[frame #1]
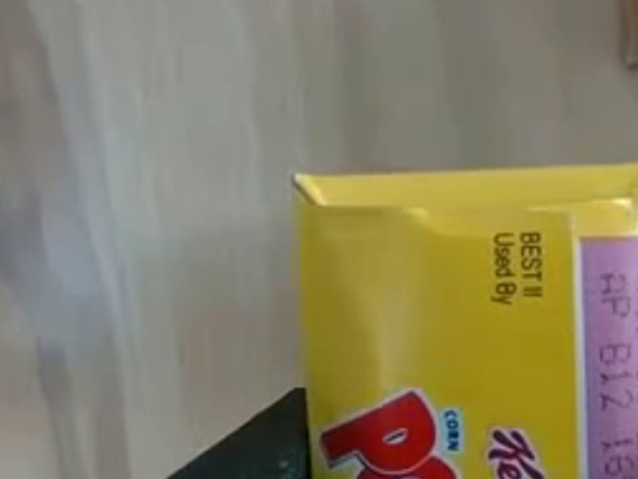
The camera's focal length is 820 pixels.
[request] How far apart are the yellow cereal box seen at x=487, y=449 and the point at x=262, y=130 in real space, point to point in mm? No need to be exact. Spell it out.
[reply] One hundred thirty-eight millimetres
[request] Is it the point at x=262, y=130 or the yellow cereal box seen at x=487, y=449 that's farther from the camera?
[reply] The point at x=262, y=130
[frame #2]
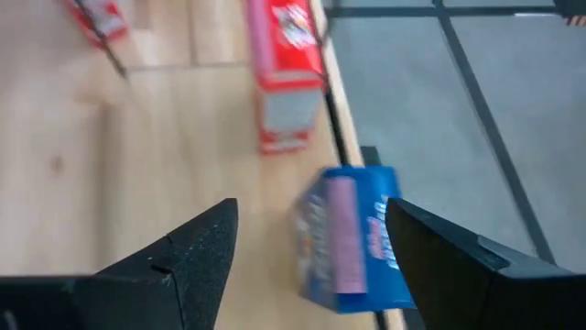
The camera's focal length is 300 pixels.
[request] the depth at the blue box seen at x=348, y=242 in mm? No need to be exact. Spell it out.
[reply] One hundred forty-one millimetres
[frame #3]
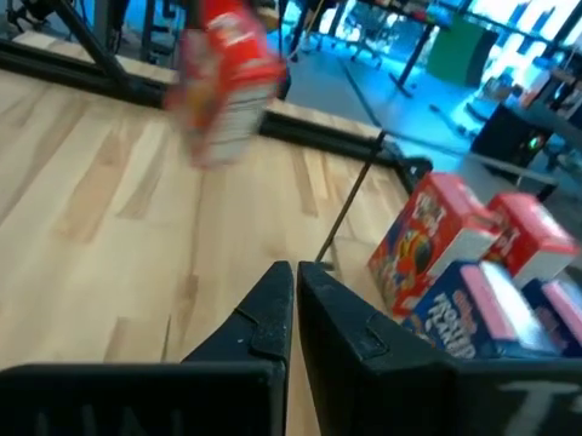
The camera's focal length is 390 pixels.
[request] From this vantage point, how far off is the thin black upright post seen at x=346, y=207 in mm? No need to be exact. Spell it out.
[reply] Four hundred twenty-nine millimetres
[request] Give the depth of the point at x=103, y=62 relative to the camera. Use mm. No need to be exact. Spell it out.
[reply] Five hundred eighty-seven millimetres
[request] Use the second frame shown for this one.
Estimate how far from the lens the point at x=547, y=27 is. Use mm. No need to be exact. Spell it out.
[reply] One thousand seven hundred four millimetres
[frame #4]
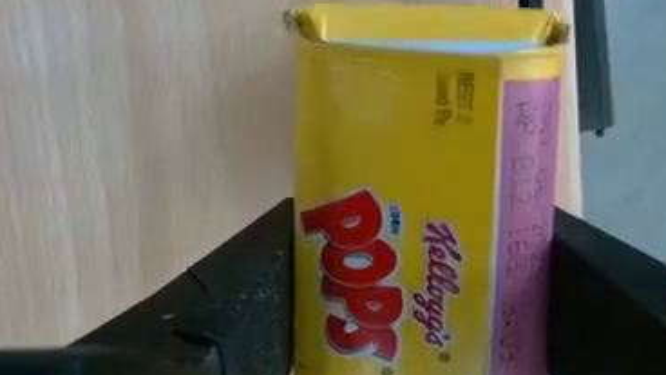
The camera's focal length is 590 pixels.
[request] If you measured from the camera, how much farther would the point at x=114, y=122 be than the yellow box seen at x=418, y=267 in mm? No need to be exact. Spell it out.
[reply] One hundred fifteen millimetres
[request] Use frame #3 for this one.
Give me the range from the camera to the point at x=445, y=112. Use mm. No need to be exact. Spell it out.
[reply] Four thousand forty-eight millimetres
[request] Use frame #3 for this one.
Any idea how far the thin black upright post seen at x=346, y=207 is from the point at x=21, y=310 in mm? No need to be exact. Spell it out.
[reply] Three hundred sixteen millimetres
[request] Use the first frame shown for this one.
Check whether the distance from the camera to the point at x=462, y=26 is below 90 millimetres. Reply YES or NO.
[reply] NO
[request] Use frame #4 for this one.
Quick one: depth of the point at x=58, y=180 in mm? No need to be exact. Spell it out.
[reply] Two hundred one millimetres
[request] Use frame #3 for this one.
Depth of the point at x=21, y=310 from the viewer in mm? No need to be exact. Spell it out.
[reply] Three hundred four millimetres
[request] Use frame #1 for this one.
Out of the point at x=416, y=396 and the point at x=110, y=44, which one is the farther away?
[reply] The point at x=110, y=44
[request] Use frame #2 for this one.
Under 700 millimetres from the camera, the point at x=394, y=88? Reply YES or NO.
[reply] NO
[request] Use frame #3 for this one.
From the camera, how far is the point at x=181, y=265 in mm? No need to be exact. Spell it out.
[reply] Four hundred one millimetres
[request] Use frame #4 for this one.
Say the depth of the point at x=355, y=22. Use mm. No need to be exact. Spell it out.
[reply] Eighty-two millimetres
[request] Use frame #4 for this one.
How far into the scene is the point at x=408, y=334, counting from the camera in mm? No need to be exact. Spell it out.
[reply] Eighty-six millimetres
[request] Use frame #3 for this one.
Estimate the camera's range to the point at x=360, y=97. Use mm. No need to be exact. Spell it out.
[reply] Three thousand four hundred seventeen millimetres
